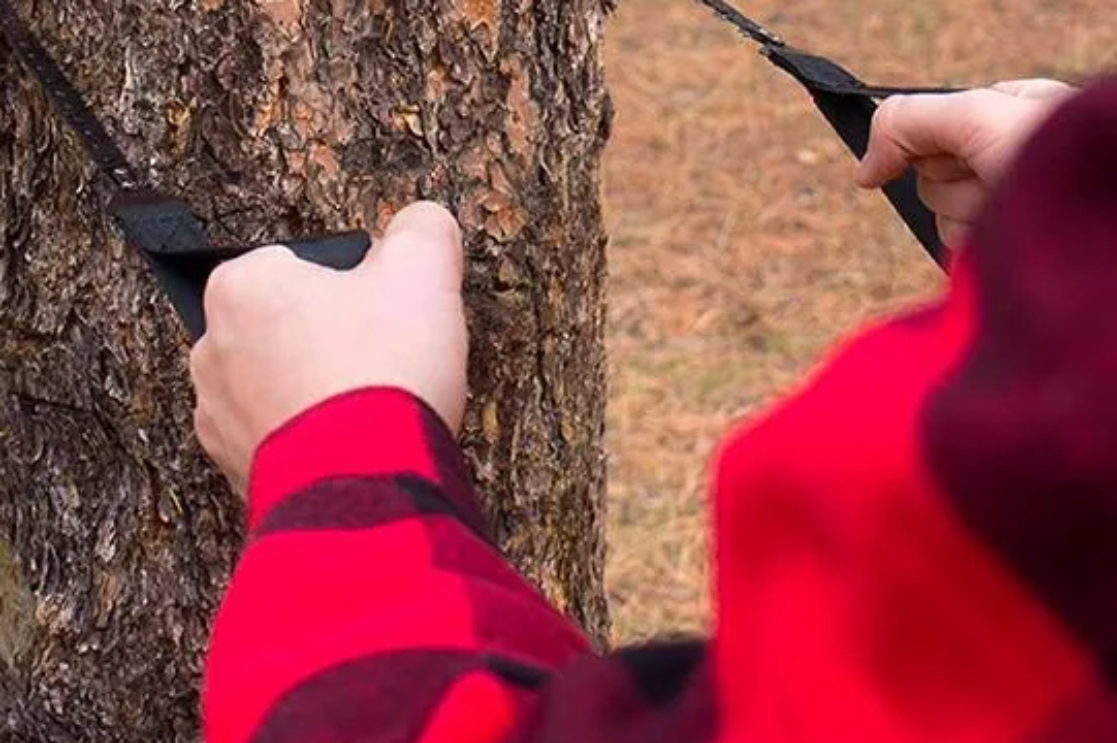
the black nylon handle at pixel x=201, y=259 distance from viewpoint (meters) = 1.23
